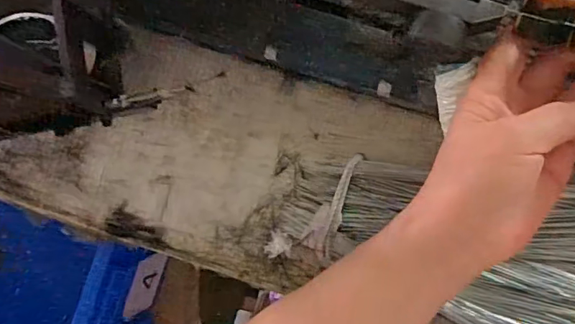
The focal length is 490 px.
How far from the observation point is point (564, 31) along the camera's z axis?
0.255 m

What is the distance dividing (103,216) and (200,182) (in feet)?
0.291

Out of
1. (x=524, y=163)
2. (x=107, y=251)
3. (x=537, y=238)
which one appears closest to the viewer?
(x=524, y=163)

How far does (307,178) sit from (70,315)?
1.235 feet

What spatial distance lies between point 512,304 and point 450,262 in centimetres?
16.6

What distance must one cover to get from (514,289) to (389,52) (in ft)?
0.695

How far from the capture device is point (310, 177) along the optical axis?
0.416 m

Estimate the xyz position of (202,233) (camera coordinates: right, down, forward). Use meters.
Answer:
(-0.073, 0.062, 0.443)

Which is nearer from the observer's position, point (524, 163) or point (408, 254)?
point (524, 163)

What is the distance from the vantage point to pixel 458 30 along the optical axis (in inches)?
10.23

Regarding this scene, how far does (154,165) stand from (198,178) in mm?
39

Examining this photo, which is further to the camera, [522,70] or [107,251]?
[107,251]

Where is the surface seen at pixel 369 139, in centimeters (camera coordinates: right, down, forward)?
(7.0, -1.9, 40.8)

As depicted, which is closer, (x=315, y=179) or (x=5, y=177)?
(x=315, y=179)

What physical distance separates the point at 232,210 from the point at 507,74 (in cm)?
25.9

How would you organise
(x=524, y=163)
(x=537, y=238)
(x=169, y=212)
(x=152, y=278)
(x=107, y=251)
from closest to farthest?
1. (x=524, y=163)
2. (x=537, y=238)
3. (x=169, y=212)
4. (x=107, y=251)
5. (x=152, y=278)

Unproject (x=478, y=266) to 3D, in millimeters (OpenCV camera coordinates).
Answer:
(102, 56, 251)

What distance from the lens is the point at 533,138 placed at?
226mm

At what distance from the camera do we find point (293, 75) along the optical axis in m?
0.418

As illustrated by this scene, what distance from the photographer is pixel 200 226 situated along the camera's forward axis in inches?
17.48

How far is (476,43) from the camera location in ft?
0.864

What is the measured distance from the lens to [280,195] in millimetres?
426

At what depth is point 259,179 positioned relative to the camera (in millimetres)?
436
